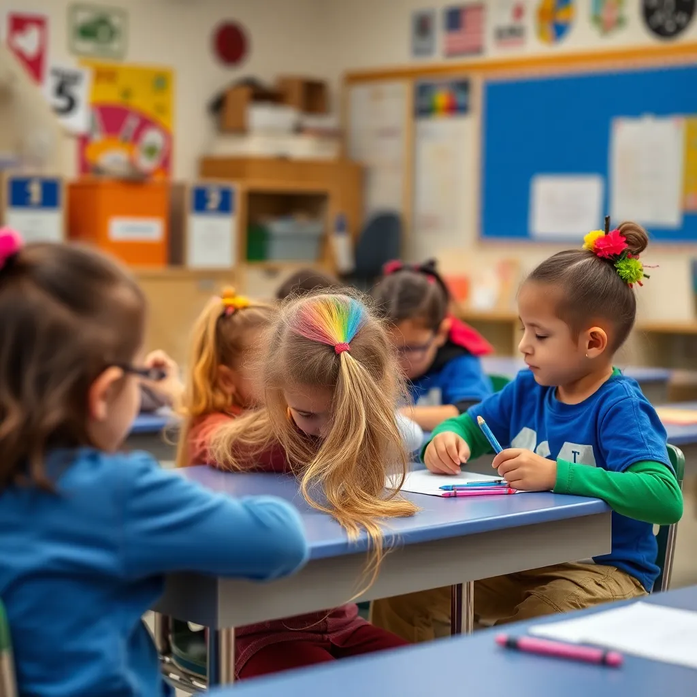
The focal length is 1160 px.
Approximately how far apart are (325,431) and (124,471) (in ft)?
2.16

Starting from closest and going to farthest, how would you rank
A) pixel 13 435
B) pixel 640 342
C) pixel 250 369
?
pixel 13 435 < pixel 250 369 < pixel 640 342

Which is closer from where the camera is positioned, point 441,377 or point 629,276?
point 629,276

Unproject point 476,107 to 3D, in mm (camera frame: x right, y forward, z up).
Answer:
(705, 6391, 1333)

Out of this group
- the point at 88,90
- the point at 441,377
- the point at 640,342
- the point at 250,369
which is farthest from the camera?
the point at 88,90

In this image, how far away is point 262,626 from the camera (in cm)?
191

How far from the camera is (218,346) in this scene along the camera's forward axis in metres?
2.39

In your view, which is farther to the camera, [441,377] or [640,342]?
[640,342]

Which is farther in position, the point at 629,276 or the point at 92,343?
the point at 629,276

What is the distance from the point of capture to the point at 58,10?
19.6 ft

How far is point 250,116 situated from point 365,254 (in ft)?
3.35

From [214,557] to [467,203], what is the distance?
17.7ft

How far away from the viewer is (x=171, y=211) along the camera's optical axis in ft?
19.7

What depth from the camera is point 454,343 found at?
3.30 m

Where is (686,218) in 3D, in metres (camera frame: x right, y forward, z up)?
(1.62, 5.54, 0.62)

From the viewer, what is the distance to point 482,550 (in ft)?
5.86

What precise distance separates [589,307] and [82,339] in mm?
1130

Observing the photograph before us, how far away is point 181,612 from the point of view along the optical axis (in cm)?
153

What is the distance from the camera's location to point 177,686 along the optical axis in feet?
6.68

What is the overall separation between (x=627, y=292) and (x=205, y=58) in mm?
4842

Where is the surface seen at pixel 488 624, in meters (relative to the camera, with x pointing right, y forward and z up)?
(0.29, 2.43, -0.58)

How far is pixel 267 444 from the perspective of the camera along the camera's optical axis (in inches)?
80.7

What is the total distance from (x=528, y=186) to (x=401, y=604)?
404cm
